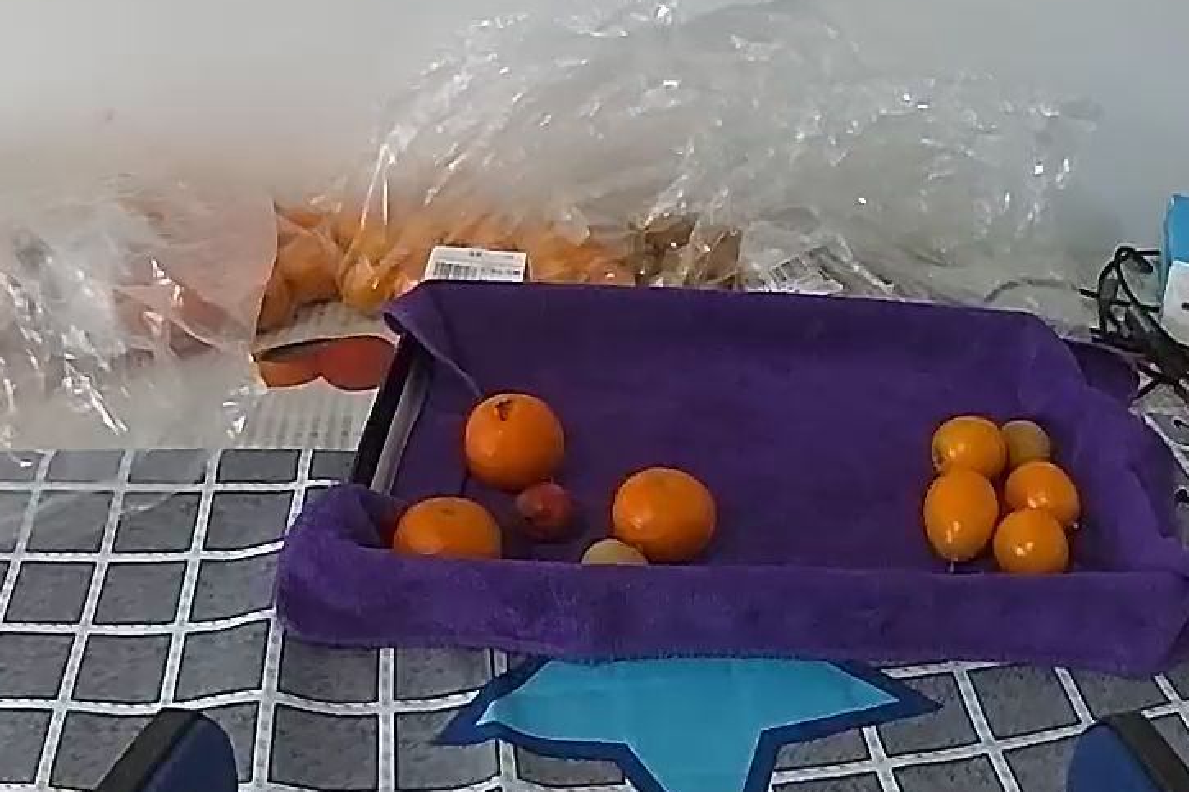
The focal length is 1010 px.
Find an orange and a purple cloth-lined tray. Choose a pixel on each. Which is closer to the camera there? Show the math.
Orange: pixel (665, 510), depth ≈ 38.8 cm
Purple cloth-lined tray: pixel (801, 407), depth ≈ 49.0 cm
Comparison: 38.8 < 49.0
Answer: orange
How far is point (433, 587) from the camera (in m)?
0.348
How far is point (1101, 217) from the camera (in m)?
0.691
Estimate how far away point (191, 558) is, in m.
0.382
